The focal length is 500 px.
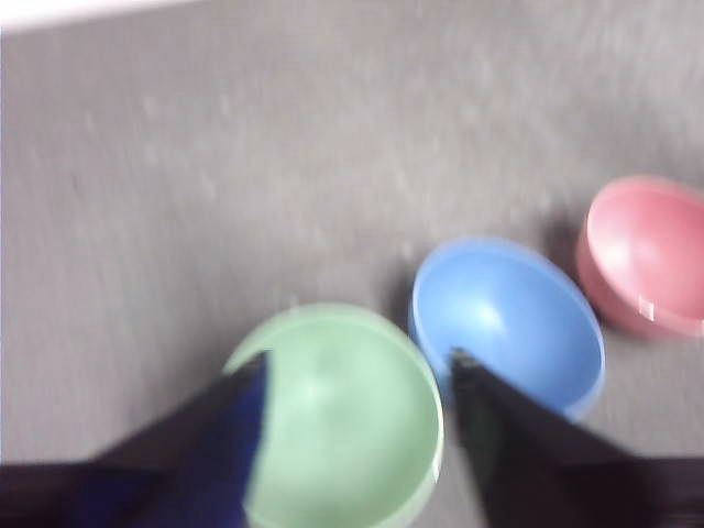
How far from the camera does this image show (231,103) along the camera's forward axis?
24.24 inches

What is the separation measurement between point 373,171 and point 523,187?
172mm

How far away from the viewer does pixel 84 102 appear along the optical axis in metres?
0.60

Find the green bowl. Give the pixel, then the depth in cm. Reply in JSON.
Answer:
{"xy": [336, 422], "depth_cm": 40.2}

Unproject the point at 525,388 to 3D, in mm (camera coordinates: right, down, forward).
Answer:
(137, 103, 416)

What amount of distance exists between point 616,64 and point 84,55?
719 millimetres

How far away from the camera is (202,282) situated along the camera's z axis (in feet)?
1.55

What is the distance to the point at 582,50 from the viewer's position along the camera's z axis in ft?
2.37

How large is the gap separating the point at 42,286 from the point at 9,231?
0.259 feet

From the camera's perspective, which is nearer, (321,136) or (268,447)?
(268,447)

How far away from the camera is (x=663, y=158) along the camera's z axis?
61.4cm

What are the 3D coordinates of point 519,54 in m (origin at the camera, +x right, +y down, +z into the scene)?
(0.225, -0.297, 0.708)

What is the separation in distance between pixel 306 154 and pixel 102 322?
27.8 cm

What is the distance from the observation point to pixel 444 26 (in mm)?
734

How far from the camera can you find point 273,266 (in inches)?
19.21

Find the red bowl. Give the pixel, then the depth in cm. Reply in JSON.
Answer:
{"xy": [648, 253], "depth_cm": 51.4}

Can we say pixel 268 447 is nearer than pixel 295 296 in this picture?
Yes

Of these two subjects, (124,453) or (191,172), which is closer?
(124,453)

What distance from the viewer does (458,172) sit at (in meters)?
0.58
